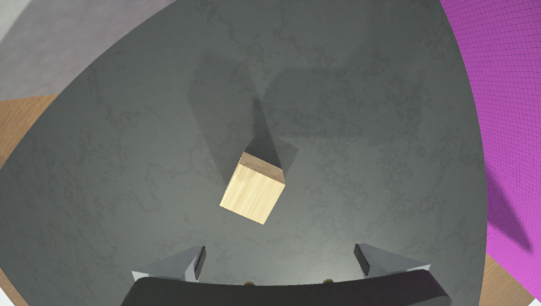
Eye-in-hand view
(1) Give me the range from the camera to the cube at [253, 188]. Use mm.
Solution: About 199 mm
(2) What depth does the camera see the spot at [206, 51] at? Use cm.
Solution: About 21.0 cm
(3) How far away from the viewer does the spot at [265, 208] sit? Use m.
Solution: About 0.204 m
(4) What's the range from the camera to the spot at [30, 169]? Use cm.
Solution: About 23.5 cm
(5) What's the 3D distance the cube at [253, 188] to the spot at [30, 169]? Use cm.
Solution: About 32.9 cm
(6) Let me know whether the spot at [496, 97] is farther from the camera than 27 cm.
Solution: Yes
